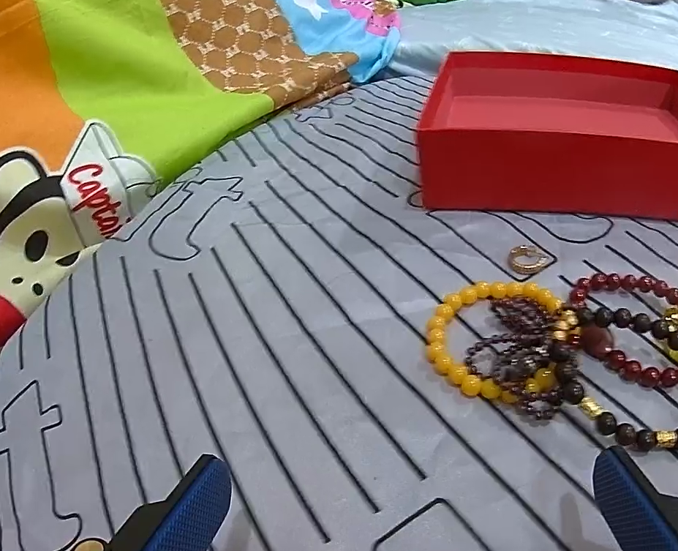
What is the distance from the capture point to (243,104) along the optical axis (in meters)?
0.384

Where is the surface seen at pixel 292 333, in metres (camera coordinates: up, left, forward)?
(-0.025, 0.021, 0.197)

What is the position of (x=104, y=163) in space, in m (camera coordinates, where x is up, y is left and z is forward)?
(0.088, 0.181, 0.306)

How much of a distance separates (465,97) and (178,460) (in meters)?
0.397

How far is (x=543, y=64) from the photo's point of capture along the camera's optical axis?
1.214 ft

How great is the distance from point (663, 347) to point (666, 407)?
31mm

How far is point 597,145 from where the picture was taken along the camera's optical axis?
19.3 cm

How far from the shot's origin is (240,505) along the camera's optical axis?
0.136 m

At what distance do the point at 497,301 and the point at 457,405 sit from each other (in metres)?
0.056

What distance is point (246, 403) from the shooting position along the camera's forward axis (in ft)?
0.560

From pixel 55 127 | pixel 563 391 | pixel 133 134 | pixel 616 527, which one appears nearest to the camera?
pixel 616 527

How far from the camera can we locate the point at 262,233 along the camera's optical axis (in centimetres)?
26.7

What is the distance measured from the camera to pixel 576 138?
7.70 inches

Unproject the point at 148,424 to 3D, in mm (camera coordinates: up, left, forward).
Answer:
(-59, 82, 170)

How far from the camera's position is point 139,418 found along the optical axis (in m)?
0.173

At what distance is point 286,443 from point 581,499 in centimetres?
10.3

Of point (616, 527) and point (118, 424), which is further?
point (118, 424)

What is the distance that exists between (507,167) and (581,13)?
2.673ft

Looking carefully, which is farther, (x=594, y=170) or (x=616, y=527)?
(x=594, y=170)

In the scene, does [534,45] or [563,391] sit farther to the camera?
[534,45]

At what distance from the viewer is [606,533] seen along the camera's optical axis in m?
0.099

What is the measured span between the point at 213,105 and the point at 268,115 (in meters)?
0.057

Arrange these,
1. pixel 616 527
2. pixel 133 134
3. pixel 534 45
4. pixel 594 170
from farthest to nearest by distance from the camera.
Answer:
pixel 534 45, pixel 133 134, pixel 594 170, pixel 616 527
